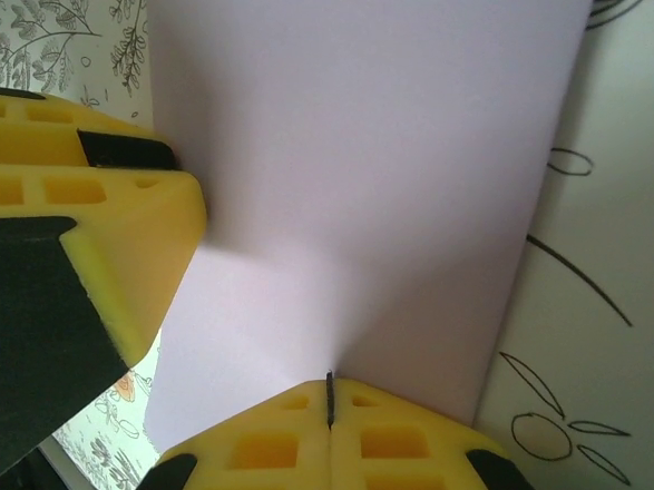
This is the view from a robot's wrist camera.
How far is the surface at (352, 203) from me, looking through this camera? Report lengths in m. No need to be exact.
about 0.08 m
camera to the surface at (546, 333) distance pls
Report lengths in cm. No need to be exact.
about 6 cm
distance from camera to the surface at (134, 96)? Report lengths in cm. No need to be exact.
about 12 cm
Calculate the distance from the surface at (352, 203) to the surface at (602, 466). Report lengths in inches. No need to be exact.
about 2 in
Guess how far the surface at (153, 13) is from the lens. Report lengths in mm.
about 103 mm
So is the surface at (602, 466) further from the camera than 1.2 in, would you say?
yes
